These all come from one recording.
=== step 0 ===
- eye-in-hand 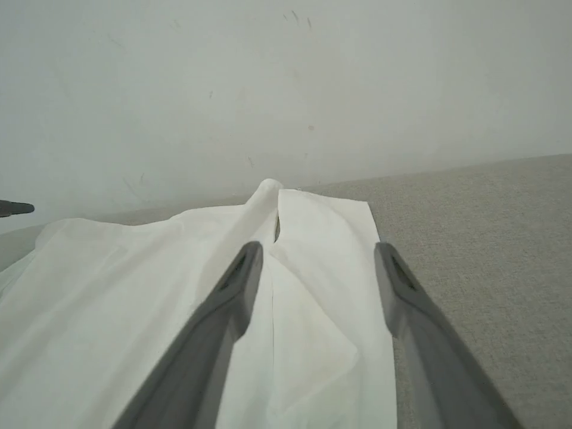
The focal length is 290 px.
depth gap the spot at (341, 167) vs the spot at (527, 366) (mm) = 398
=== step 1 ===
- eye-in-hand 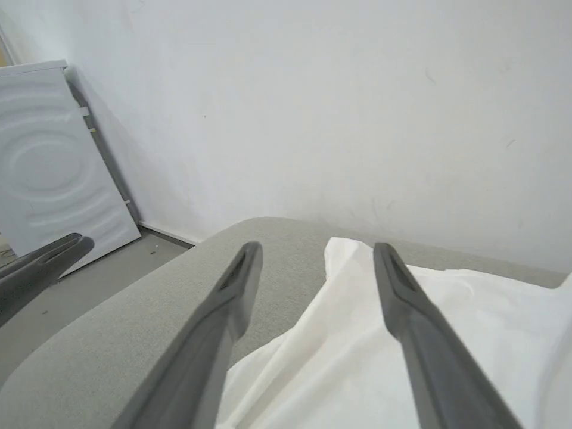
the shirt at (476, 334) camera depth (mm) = 246
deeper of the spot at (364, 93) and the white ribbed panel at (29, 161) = white ribbed panel at (29, 161)
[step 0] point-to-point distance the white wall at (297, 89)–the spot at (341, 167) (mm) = 164
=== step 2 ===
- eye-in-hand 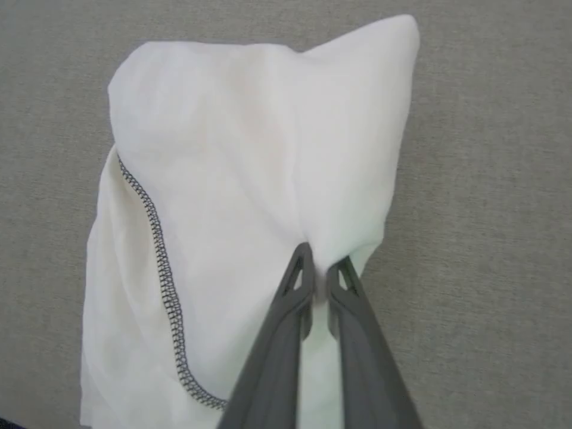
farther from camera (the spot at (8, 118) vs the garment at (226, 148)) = spot at (8, 118)
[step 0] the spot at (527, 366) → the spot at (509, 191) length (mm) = 218
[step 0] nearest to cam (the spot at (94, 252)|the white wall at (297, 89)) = spot at (94, 252)
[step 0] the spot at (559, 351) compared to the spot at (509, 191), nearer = spot at (559, 351)
